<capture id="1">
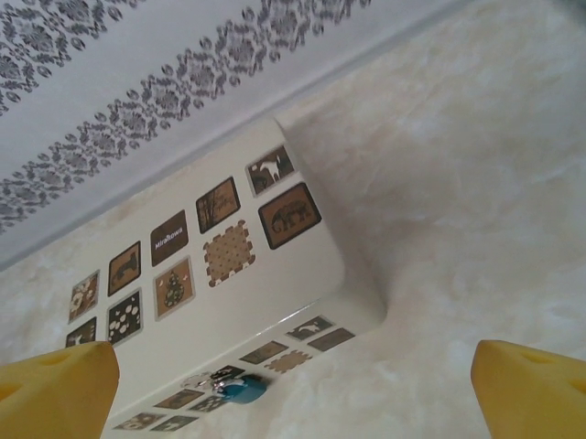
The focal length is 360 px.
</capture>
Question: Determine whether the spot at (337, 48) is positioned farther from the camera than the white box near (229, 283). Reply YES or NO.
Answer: YES

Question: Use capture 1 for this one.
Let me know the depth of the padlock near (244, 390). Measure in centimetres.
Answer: That's 25.7 cm.

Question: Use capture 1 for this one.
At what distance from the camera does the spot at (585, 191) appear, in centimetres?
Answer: That's 23.8 cm.

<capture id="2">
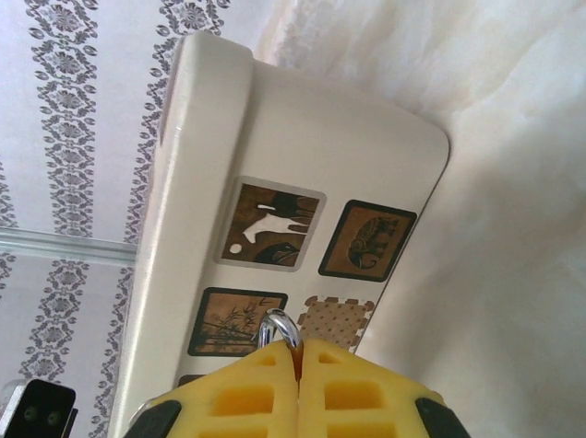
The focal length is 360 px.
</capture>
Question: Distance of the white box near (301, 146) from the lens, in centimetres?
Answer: I'd say 9.9 cm.

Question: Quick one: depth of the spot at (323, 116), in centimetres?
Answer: I'd estimate 9.9 cm.

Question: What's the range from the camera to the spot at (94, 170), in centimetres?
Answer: About 61.1 cm.

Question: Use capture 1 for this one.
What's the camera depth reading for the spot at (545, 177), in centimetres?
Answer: The camera is 25.5 cm from the spot at (545, 177).

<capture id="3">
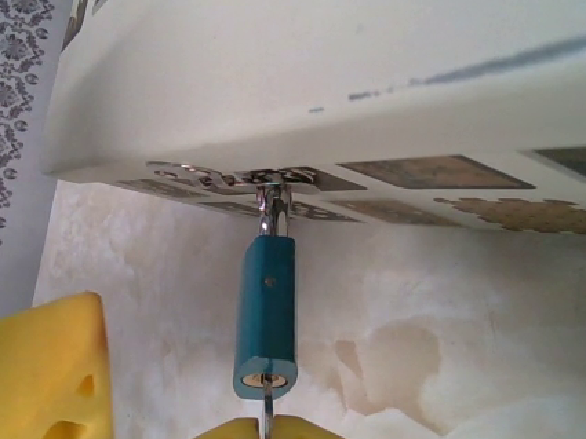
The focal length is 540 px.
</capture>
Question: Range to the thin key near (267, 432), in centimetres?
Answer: It's 8.2 cm away.

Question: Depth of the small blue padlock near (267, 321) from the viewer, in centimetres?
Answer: The camera is 9.0 cm from the small blue padlock near (267, 321).

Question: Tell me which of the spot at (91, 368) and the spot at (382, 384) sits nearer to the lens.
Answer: The spot at (91, 368) is in front.

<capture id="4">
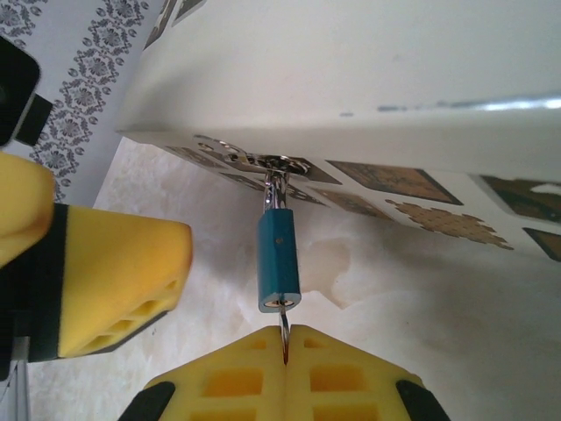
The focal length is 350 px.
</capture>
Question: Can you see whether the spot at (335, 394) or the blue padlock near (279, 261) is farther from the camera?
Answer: It would be the blue padlock near (279, 261).

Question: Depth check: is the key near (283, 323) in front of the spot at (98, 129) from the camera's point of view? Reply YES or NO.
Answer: YES

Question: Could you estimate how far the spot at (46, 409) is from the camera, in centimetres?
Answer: 37.4 cm, roughly.

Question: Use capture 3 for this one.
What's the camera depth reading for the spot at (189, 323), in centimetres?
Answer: It's about 25.3 cm away.

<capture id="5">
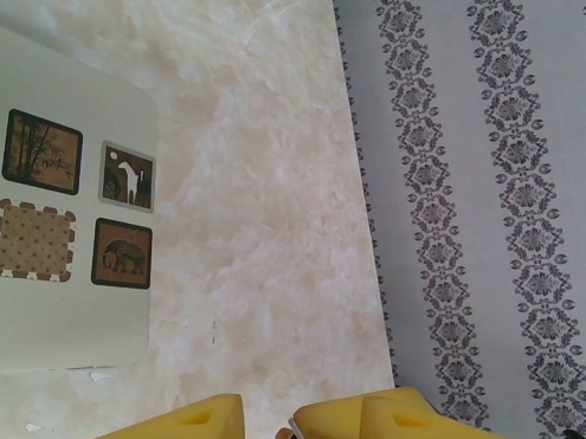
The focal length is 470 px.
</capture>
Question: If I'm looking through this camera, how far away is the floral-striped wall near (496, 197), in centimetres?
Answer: Estimated at 64.6 cm.

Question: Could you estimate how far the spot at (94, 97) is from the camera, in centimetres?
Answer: I'd estimate 28.4 cm.

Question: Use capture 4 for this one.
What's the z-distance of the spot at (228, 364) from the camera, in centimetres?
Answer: Close to 7.1 cm.

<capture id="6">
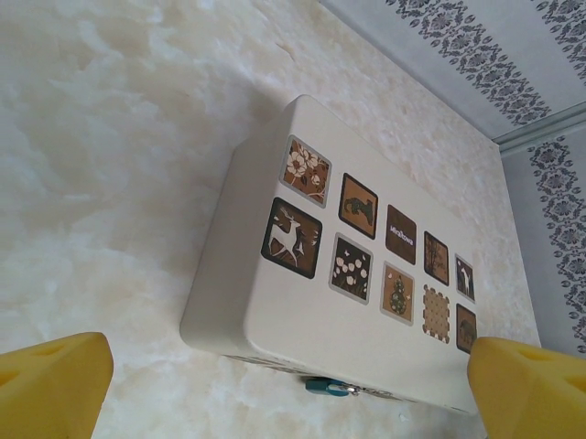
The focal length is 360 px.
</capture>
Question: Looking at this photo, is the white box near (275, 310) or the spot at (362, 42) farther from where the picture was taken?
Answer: I think the spot at (362, 42).

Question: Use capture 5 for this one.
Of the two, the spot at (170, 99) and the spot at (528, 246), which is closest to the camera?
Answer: The spot at (170, 99), by the look of it.

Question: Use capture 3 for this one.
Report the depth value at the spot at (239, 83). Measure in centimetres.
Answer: Roughly 7.8 cm from the viewpoint.

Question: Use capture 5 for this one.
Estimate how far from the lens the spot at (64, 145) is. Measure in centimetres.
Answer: Estimated at 26.3 cm.

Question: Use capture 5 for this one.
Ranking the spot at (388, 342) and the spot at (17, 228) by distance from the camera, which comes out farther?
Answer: the spot at (388, 342)

